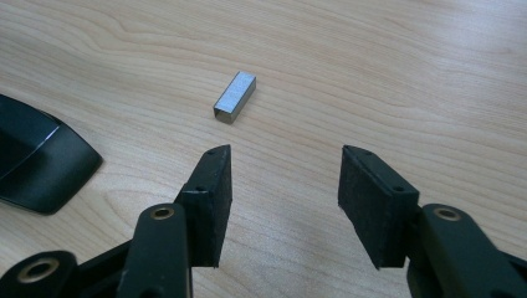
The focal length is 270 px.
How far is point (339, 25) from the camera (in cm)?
22.5
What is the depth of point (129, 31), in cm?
21.6
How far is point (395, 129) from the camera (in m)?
0.167
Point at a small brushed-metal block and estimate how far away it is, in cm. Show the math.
Pixel: (236, 96)
Endpoints: (225, 90), (245, 103)
Span in pixels = √((245 − 225)² + (103 − 90)²) = 24 px
Physical span ≈ 1.5 cm
Depth = focal length × physical span / span in pixels = 270 × 1.5 / 24 = 16.9 cm
